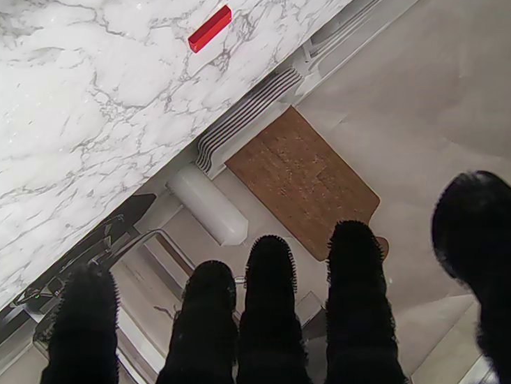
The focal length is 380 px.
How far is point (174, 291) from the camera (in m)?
0.64
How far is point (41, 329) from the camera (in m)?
0.62
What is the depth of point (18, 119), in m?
0.22
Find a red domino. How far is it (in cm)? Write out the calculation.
Pixel: (201, 36)
Opposite edges: (190, 47), (230, 10)
Size in pixels = √((230 − 190)² + (47 − 10)²) = 54 px
True size ≈ 4.7 cm
Depth = focal length × true size ÷ size in pixels = 380 × 4.7 ÷ 54 = 33.1 cm
